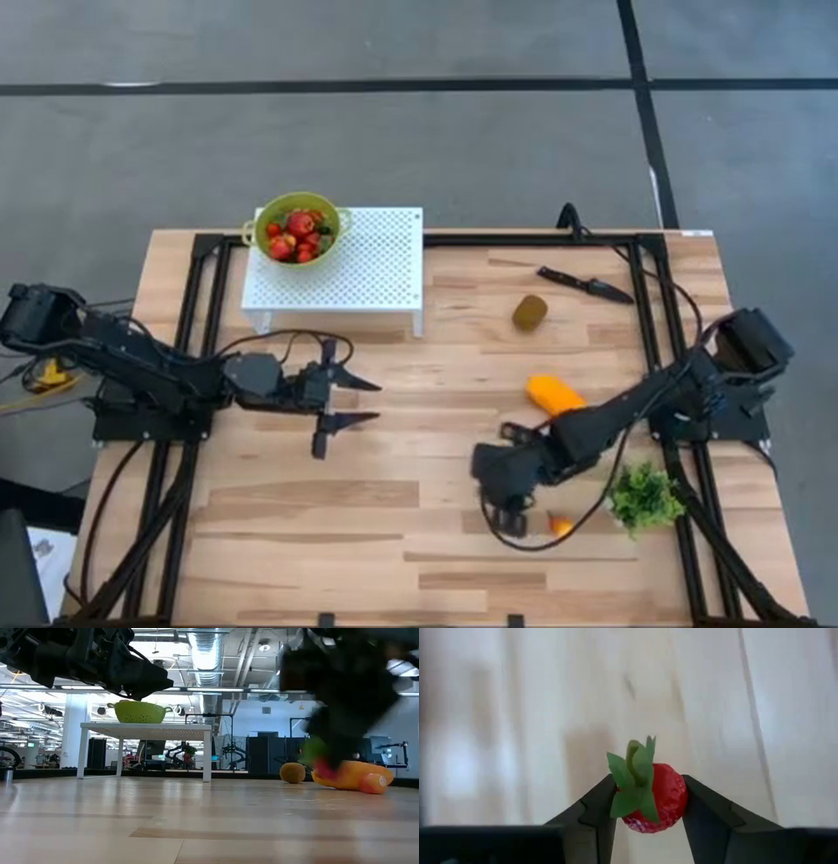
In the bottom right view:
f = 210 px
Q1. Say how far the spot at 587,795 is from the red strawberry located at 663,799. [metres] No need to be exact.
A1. 0.03

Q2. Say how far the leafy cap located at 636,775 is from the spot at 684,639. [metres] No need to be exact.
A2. 0.10

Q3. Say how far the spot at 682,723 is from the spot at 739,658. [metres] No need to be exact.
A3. 0.05

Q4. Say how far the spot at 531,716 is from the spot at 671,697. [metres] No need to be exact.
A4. 0.10

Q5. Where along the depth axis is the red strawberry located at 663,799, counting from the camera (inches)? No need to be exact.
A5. 3

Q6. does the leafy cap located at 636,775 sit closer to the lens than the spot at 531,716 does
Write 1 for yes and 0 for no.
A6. 1

